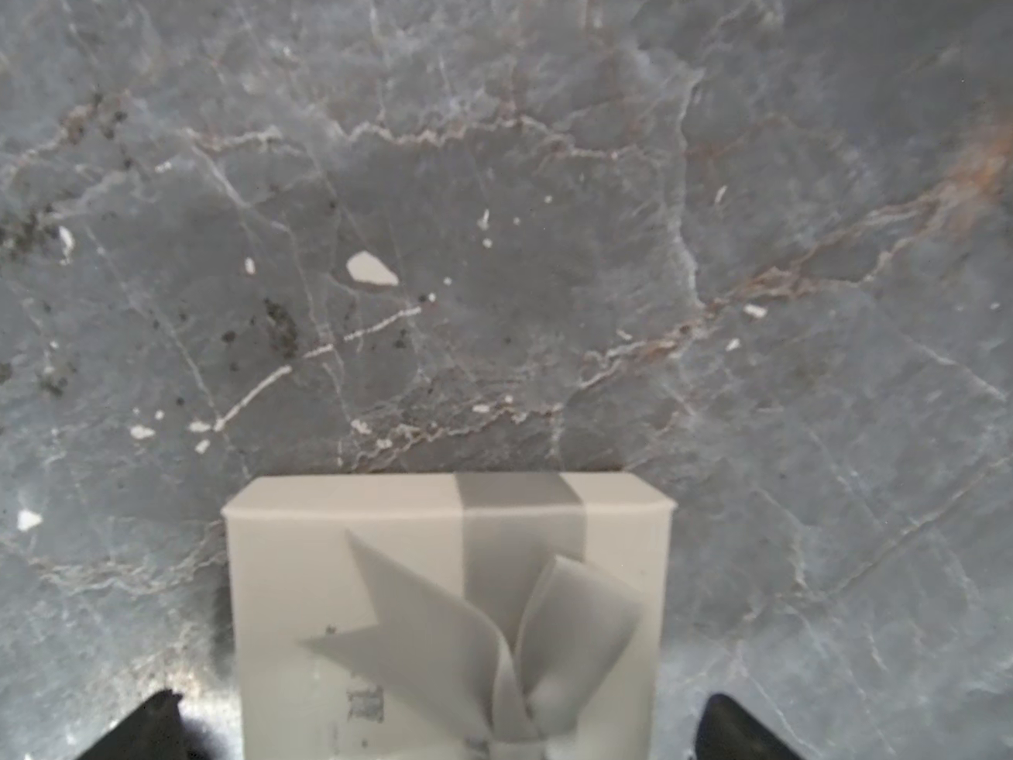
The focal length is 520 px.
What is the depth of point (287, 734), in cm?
8.9
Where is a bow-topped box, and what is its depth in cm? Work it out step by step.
Pixel: (448, 606)
Endpoints: (238, 678), (655, 678)
Apparent size = 655 − 238 = 417 px
Actual size ≈ 7.2 cm
Depth = focal length × actual size ÷ apparent size = 520 × 7.2 ÷ 417 = 9.0 cm
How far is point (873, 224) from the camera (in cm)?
10.2
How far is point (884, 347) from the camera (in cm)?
10.6
